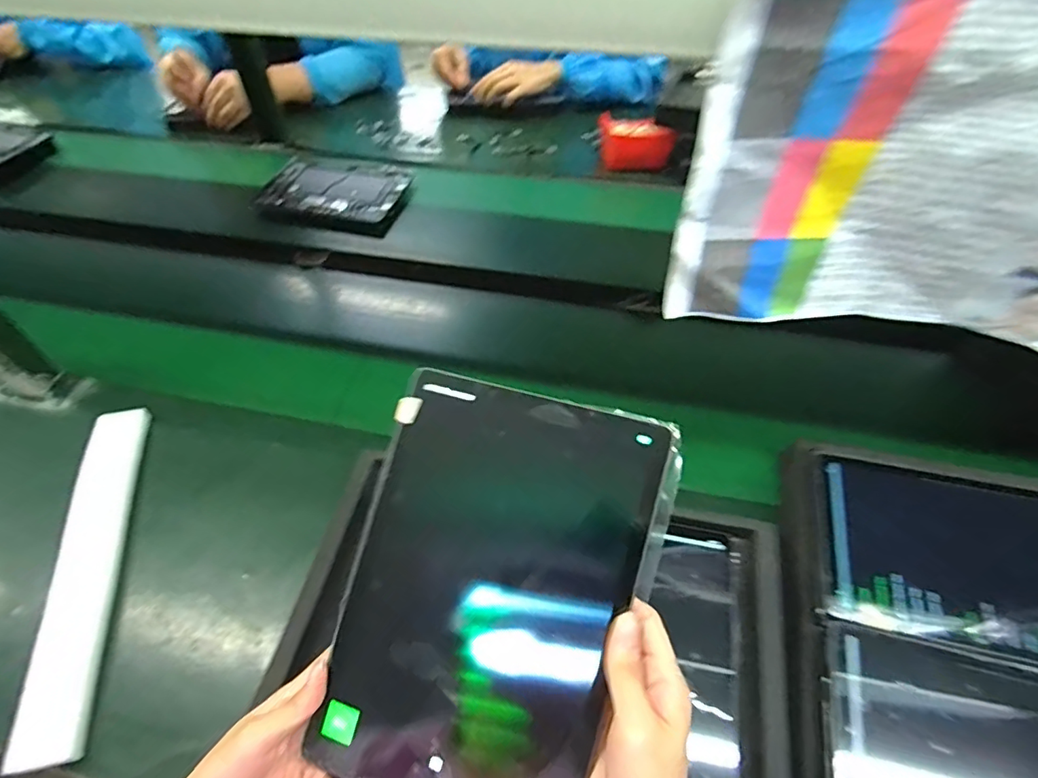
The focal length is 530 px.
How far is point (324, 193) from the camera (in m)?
0.994
